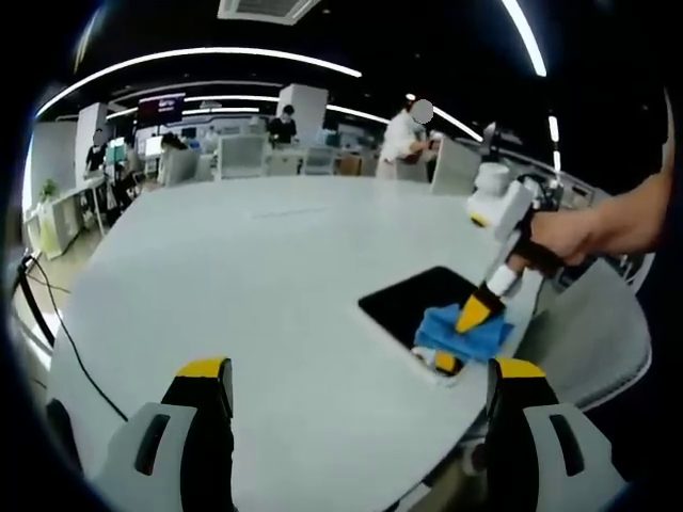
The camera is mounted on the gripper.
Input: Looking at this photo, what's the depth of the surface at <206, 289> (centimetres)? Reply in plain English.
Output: The surface at <206, 289> lies at roughly 27.1 cm from the camera.
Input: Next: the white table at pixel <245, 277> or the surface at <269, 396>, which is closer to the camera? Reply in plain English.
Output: Between the white table at pixel <245, 277> and the surface at <269, 396>, the lens is nearest to the surface at <269, 396>.
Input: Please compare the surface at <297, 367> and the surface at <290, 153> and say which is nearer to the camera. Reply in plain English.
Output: From the camera's viewpoint, the closer of the surface at <297, 367> and the surface at <290, 153> is the surface at <297, 367>.
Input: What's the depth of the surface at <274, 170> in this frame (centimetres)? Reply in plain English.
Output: The z-distance from the camera to the surface at <274, 170> is 263.9 cm.
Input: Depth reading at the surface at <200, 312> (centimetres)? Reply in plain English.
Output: Looking through the camera, the surface at <200, 312> is about 23.2 cm away.
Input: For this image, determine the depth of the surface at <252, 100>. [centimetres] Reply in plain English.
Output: The estimated depth of the surface at <252, 100> from the camera is 445.2 cm.
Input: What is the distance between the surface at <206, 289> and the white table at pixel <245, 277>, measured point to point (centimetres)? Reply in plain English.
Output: distance from the surface at <206, 289> to the white table at pixel <245, 277> is roughly 6.5 cm
